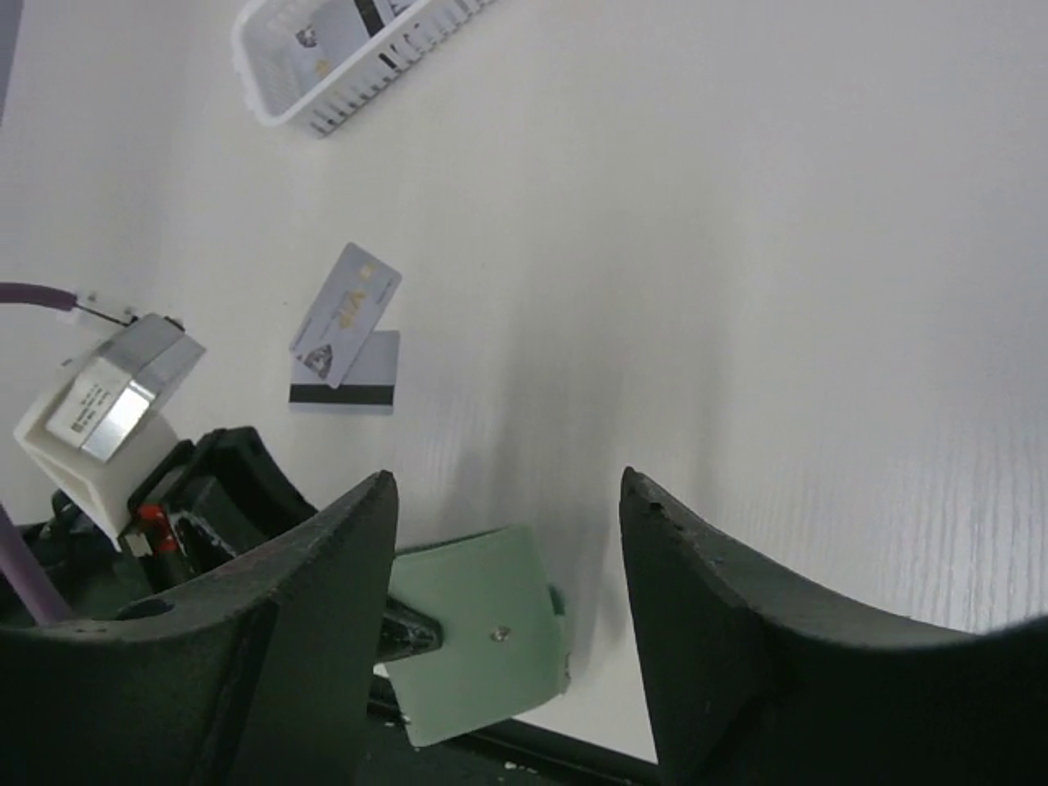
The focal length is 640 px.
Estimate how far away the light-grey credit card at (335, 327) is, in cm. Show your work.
True span ≈ 8.5 cm
Edge pixels: (311, 370), (376, 259)
Apparent span = √((376 − 311)² + (370 − 259)²) = 129 px
Distance = focal length × true span ÷ apparent span = 640 × 8.5 ÷ 129 = 42.2 cm
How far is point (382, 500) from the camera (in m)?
0.13
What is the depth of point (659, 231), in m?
0.34
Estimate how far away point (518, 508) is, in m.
0.35
